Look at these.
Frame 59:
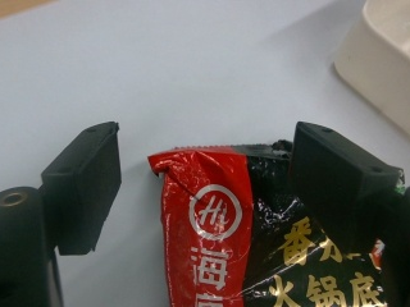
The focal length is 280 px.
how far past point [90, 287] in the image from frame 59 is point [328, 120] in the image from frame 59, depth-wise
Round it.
~0.08 meters
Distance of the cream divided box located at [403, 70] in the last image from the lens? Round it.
~0.19 meters
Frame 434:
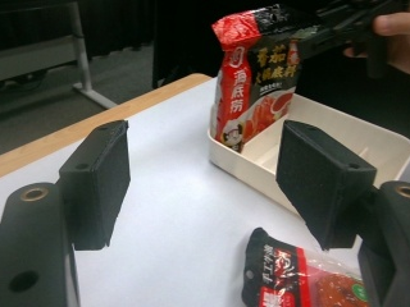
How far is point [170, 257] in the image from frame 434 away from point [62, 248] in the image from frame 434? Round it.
~0.27 meters
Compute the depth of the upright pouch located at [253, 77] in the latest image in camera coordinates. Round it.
~0.36 meters
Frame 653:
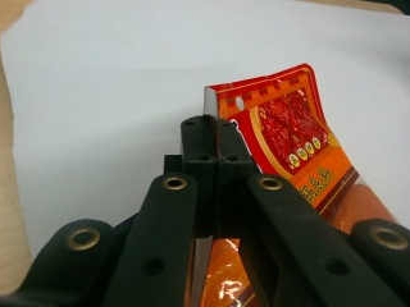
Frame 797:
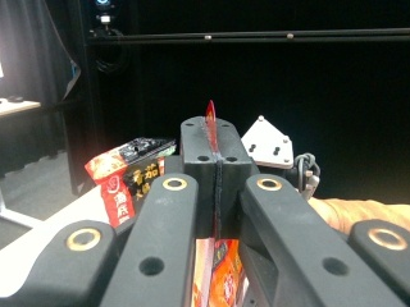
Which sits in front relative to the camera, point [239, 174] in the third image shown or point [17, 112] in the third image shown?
point [239, 174] in the third image shown
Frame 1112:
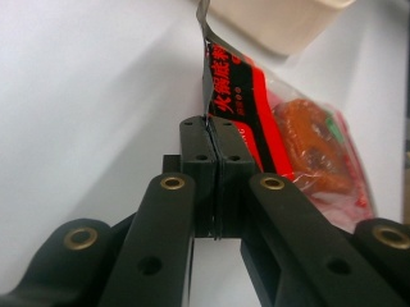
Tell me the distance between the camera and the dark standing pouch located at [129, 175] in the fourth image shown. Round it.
~0.42 meters
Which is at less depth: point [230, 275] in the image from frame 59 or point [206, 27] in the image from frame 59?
point [230, 275] in the image from frame 59
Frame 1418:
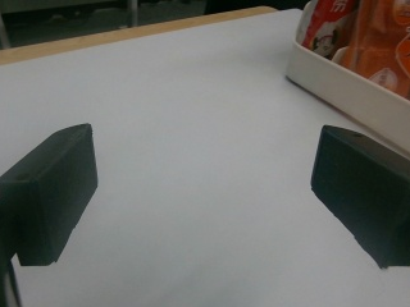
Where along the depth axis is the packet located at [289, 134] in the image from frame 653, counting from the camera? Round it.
~0.17 meters
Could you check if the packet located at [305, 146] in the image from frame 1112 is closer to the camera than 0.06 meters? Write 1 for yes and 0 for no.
0
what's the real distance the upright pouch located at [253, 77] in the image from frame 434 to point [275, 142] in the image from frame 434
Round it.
~0.14 meters
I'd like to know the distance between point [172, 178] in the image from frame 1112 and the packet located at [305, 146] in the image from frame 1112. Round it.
~0.08 meters
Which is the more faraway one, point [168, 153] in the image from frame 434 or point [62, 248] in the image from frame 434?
point [168, 153] in the image from frame 434
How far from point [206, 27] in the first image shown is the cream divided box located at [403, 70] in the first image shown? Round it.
~0.15 meters
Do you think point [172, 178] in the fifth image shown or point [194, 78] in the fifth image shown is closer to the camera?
point [172, 178] in the fifth image shown
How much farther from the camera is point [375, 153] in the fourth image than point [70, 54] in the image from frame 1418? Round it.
0.80 meters
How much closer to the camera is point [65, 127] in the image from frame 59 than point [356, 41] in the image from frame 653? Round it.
0.25 meters
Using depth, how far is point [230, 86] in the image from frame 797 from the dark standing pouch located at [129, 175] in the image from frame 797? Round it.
~0.93 meters
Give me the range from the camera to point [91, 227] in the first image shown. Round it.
~0.08 meters
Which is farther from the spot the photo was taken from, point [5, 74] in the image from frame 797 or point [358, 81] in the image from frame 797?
point [5, 74] in the image from frame 797
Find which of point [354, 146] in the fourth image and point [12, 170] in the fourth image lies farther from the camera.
point [12, 170] in the fourth image
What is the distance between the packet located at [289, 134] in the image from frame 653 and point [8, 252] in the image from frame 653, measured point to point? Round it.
~0.17 meters
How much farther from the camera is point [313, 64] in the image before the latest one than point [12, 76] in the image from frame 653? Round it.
0.05 meters
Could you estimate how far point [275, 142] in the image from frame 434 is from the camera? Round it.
~0.46 meters
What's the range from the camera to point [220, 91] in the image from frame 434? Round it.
~0.35 meters
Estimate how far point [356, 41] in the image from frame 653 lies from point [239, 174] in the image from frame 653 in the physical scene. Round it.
~0.44 meters
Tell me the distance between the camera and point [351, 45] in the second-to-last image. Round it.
~0.28 meters
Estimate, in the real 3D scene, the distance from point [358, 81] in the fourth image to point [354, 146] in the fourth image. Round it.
~0.26 meters
